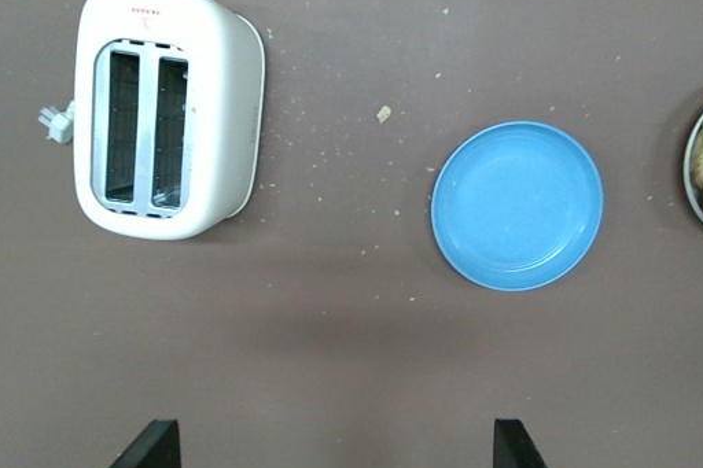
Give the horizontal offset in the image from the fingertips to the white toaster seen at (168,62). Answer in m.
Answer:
0.167 m left.
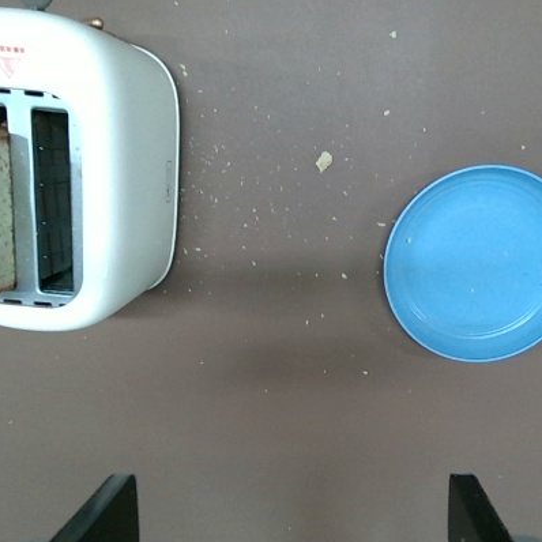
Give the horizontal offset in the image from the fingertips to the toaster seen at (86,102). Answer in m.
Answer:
0.151 m left.
